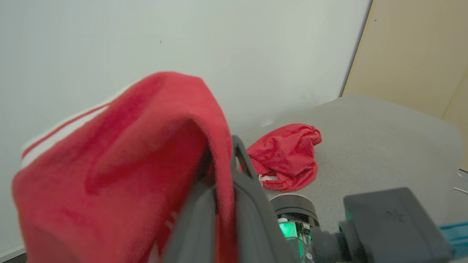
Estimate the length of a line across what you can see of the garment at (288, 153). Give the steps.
Actual span ≈ 16.1 cm
Edges: (277, 128), (303, 187)
Span in the image = √((303 - 277)² + (187 - 128)²) = 64 px
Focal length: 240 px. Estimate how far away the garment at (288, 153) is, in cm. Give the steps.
Depth = focal length × actual span / span in the image = 240 × 16.1 / 64 = 60.4 cm
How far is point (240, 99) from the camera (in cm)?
101.5
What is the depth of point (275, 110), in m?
1.233
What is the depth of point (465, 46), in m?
1.115
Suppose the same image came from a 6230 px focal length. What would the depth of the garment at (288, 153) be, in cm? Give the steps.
Depth = focal length × actual span / span in the image = 6230 × 16.1 / 64 = 1567.2 cm
